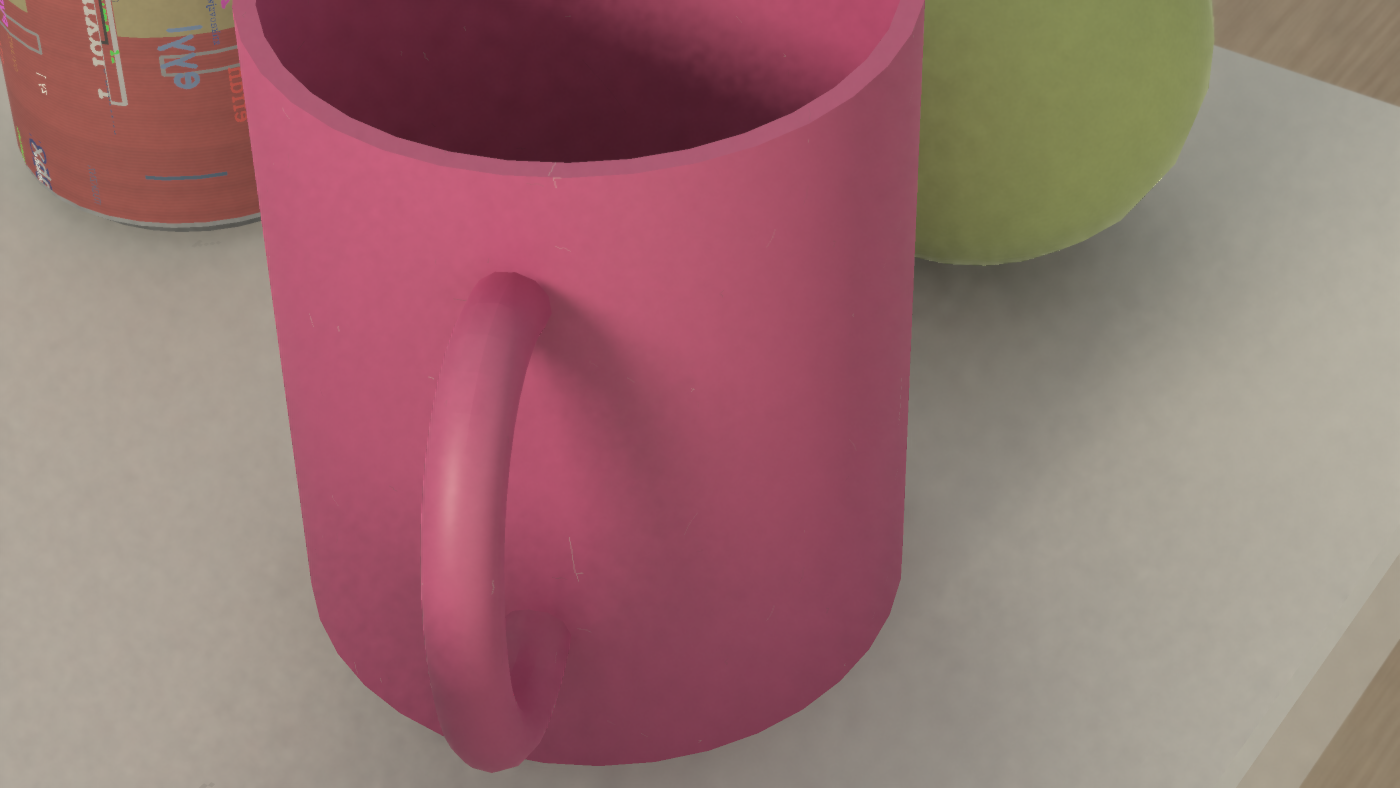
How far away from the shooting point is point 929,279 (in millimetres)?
505

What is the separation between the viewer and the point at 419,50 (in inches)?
17.24

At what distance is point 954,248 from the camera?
48.5cm

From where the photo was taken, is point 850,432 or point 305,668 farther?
point 305,668

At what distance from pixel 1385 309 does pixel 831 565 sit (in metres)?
0.130

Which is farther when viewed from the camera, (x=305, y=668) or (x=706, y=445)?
(x=305, y=668)

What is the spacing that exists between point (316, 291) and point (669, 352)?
0.157 feet

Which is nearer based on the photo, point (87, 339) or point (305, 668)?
point (305, 668)

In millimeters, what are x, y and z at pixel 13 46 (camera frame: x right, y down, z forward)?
(-115, -58, 503)

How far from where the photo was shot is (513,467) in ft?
1.272

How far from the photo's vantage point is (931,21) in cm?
46.0

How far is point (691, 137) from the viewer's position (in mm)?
456

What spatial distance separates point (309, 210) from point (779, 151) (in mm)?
61

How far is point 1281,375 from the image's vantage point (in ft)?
1.592

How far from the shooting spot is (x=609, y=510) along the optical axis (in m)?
0.392

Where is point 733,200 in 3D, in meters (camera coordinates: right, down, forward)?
(0.004, -0.023, 0.364)

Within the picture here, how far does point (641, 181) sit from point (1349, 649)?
0.154 m
